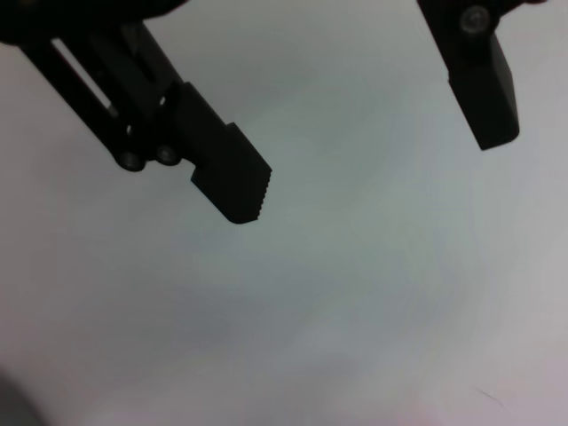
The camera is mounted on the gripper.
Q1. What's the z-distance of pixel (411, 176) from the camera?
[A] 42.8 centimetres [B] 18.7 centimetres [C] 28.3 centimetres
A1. [B] 18.7 centimetres

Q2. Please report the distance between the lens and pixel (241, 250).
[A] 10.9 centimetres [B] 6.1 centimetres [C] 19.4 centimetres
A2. [C] 19.4 centimetres

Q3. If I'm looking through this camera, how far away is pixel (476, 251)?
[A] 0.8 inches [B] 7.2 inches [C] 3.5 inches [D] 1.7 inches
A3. [B] 7.2 inches

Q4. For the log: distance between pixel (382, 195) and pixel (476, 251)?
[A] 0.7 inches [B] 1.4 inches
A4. [B] 1.4 inches

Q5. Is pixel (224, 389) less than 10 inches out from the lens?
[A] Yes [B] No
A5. [A] Yes

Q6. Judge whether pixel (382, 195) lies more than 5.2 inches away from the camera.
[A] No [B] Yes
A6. [B] Yes

